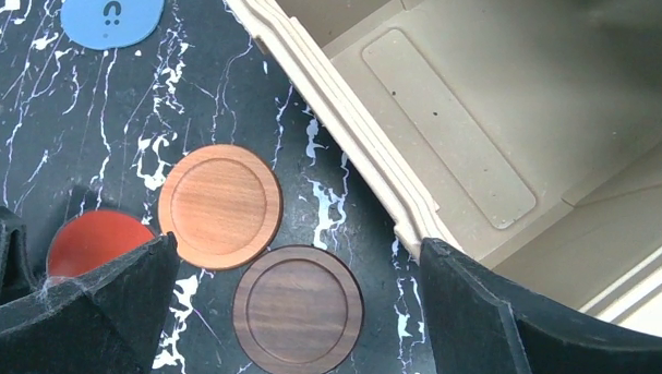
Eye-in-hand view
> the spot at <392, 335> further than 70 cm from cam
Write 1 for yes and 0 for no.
0
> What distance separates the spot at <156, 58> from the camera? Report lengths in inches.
Maybe 14 in.
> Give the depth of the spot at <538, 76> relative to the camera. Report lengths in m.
Depth: 0.34 m.
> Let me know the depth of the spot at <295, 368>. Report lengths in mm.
The depth is 312 mm.
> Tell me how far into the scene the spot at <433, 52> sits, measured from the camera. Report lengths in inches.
The depth is 14 in.
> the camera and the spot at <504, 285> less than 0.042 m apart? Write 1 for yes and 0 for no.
0
